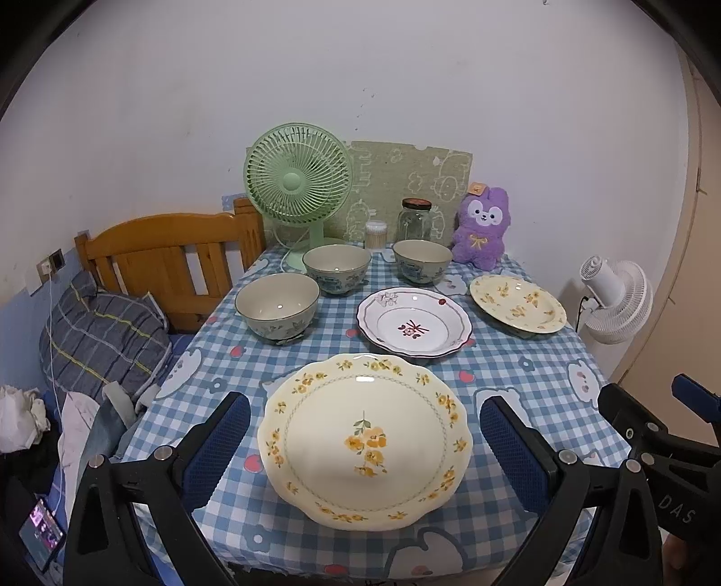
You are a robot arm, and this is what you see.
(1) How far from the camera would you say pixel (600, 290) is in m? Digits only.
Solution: 0.59
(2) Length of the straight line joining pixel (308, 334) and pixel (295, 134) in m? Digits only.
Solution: 0.35
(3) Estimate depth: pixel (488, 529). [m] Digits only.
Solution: 0.19
